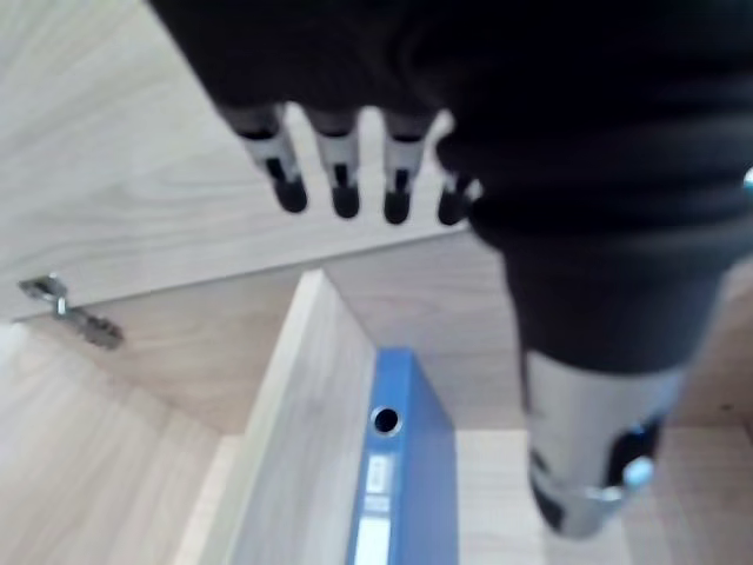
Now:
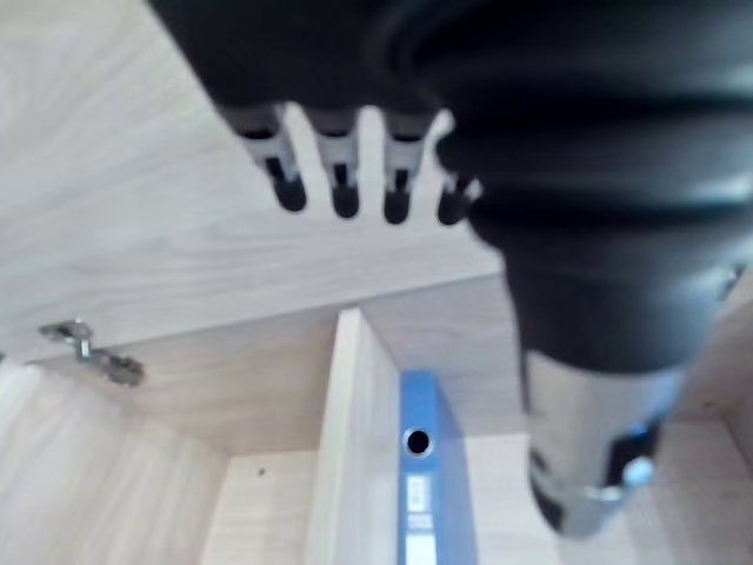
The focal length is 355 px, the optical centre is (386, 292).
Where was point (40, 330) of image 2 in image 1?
[20, 285]
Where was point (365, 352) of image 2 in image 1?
[326, 317]
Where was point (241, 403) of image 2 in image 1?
[222, 376]
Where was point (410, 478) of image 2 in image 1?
[372, 458]
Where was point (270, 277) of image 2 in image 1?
[225, 230]
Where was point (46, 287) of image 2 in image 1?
[18, 238]
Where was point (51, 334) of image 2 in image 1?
[30, 290]
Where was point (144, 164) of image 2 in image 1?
[85, 96]
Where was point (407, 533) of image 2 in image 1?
[362, 515]
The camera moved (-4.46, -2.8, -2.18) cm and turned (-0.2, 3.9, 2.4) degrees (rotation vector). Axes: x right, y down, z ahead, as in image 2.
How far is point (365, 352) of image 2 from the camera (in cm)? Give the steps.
Match in image 1: (326, 317)
Lens distortion: small
With the camera's turn undone = (326, 317) rotated by (0.2, -3.9, -2.4) degrees = (302, 319)
Shift in x = 302 − 365 = -63 px
Pixels from centre = 302 − 386 = -84 px
Depth = (focal length × move right − pixels from centre × move ahead) / shift = (355 × (-4.46) − (-84) × (-2.18)) / (-63) = (-1583.3 − 183.12) / (-63) = -1766.42 / (-63) = 28.0 cm
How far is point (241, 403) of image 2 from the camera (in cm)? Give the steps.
Match in image 1: (222, 376)
Lens distortion: small
With the camera's turn undone = (222, 376) rotated by (0.2, -3.9, -2.4) degrees = (196, 385)
Shift in x = 196 − 241 = -45 px
Pixels from centre = 196 − 386 = -190 px
Depth = (focal length × move right − pixels from centre × move ahead) / shift = (355 × (-4.46) − (-190) × (-2.18)) / (-45) = (-1583.3 − 414.2) / (-45) = -1997.5 / (-45) = 44.4 cm
